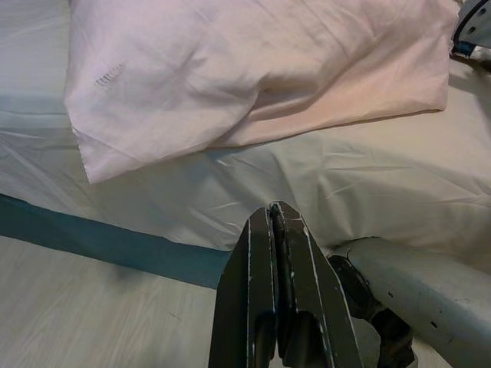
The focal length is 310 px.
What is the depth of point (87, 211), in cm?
48.3
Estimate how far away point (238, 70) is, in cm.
27.6
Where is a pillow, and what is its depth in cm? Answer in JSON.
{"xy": [173, 78], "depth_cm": 26.4}
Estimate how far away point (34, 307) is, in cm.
61.4
